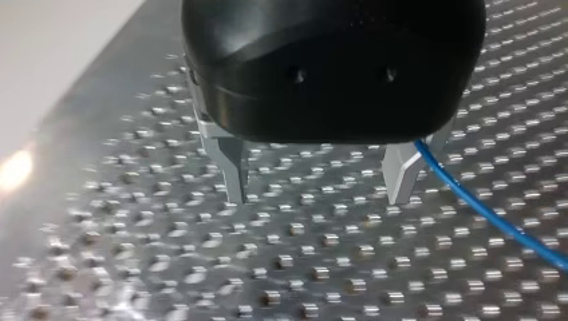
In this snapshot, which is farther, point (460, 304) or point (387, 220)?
point (387, 220)

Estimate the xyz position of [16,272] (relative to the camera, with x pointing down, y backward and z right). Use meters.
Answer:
(0.050, -0.205, -0.137)

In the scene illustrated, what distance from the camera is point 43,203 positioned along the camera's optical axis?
8.87 inches

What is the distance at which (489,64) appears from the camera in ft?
1.021

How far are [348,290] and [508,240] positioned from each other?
0.327ft

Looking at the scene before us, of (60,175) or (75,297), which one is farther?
(60,175)

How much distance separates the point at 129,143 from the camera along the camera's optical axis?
250 mm

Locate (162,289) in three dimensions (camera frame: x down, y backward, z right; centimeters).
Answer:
(5.9, -20.6, -6.3)

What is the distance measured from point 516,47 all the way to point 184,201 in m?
0.279

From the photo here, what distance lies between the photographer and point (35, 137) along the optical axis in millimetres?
248

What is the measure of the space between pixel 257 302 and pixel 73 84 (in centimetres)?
19.0

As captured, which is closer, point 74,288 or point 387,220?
point 74,288

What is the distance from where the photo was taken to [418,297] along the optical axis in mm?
214

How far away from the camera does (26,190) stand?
0.229 meters

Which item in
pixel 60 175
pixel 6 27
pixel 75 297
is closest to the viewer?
pixel 75 297

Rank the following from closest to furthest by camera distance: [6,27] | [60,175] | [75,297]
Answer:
[75,297] → [60,175] → [6,27]

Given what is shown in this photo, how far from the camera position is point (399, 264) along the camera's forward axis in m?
0.222

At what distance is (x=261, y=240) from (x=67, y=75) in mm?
177

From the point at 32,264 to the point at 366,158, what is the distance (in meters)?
0.194

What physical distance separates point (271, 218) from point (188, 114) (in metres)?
0.092

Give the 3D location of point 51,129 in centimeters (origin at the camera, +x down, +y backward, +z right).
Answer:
(-2.7, -25.1, -14.6)

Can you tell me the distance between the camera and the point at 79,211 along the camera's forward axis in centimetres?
22.4

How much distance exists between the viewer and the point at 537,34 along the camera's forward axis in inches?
13.06
